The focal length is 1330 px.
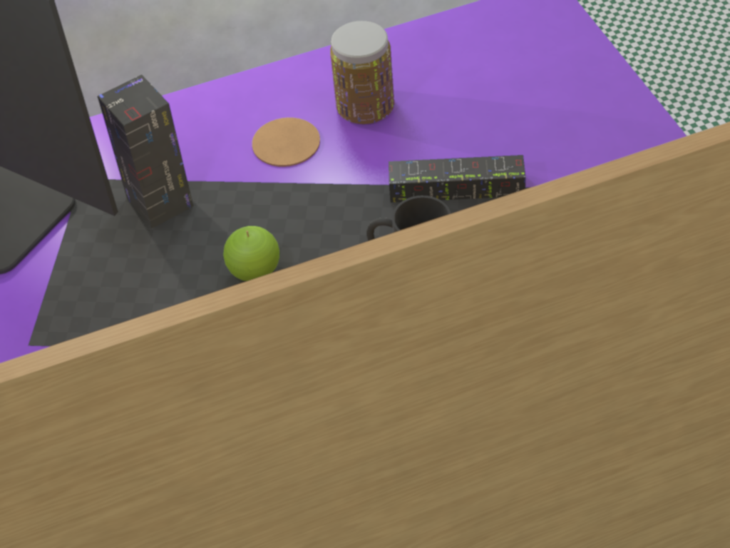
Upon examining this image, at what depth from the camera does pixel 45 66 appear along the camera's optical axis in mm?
1509

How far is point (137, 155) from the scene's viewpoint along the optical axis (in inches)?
68.12

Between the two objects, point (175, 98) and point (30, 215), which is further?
point (175, 98)

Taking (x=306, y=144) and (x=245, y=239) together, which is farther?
(x=306, y=144)

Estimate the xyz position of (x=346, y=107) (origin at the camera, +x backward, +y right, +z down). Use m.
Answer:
(-1.915, -0.026, -0.240)

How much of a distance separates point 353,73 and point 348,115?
0.283 ft

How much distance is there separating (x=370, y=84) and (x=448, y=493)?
2.176 ft

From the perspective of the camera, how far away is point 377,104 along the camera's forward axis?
1907mm

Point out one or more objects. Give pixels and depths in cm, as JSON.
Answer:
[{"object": "coaster", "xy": [286, 142], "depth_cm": 191.8}]

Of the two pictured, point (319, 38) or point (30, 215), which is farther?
point (319, 38)

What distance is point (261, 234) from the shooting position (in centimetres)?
172.2

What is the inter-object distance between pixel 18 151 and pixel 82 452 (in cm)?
63.3

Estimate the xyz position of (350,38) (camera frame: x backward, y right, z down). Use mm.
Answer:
(-1864, -20, -329)

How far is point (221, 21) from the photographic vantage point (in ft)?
7.221

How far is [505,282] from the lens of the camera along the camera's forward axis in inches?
47.99

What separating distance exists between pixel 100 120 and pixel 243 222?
1.041 feet

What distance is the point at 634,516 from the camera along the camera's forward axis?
1.666 m

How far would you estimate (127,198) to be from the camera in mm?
1864
